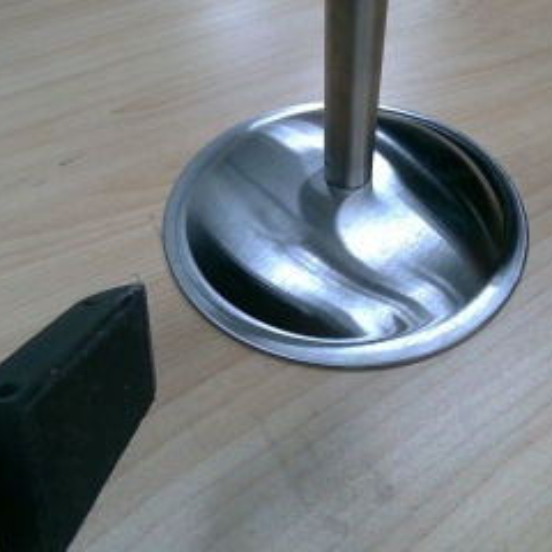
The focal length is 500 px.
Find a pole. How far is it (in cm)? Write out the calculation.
Position in the image: (353, 81)
Edge pixels: (325, 95), (378, 95)
Apparent size = 378 − 325 = 53 px
Real size ≈ 1.7 cm
Distance from the camera = focal length × real size / apparent size = 500 × 1.7 / 53 = 16.0 cm
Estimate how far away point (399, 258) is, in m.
0.19
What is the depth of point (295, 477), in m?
0.14
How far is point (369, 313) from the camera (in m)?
0.17
